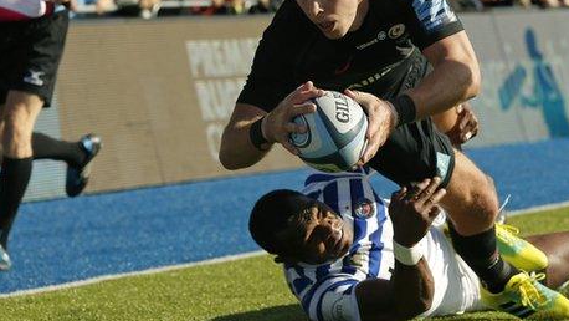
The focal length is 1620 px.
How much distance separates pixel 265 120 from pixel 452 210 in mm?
1209

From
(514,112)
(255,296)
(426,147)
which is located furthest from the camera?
(514,112)

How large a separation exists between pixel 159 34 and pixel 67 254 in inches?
194

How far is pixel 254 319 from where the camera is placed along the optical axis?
7.64 metres

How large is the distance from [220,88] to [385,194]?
9.37 feet

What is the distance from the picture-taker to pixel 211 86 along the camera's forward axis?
15.3 meters

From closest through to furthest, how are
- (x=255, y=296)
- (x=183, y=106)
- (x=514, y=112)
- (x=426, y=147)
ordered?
(x=426, y=147) < (x=255, y=296) < (x=183, y=106) < (x=514, y=112)

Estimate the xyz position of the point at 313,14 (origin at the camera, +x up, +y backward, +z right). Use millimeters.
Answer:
(572, -6340, 114)

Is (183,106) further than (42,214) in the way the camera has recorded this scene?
Yes

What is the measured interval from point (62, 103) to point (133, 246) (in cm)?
347

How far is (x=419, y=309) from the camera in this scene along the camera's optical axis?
265 inches

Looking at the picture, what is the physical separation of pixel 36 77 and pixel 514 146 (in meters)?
9.46

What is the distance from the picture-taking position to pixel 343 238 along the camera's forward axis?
6.89 m

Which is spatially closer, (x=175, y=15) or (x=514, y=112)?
(x=175, y=15)

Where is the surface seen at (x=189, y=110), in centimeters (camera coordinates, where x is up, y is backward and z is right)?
(47, -1502, -88)

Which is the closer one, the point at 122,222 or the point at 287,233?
the point at 287,233

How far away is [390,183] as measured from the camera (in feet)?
46.8

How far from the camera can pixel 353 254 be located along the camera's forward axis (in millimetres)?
7195

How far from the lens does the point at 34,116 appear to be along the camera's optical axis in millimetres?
9718

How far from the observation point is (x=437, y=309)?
7.28 metres

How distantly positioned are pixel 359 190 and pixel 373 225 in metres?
0.17

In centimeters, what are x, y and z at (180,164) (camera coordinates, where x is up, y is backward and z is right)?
(-4, -1483, -95)

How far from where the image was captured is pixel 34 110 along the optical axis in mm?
9671
